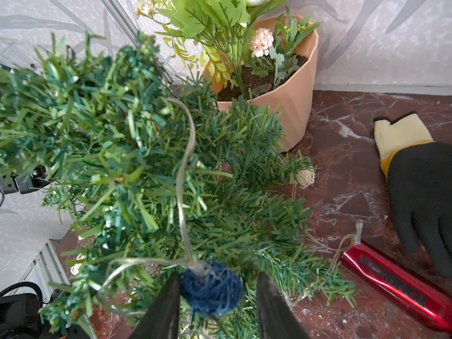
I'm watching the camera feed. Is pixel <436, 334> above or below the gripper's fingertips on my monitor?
In the 2D image, pixel <436, 334> is below the gripper's fingertips.
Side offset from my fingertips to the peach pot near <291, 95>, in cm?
That's 11.0 centimeters to the right.
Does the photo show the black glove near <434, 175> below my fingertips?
No.
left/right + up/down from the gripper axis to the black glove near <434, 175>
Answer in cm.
Shift 30.9 centimeters to the right and 3.9 centimeters down.
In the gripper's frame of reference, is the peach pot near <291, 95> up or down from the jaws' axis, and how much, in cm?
Moving 5.4 centimeters up aligns it.
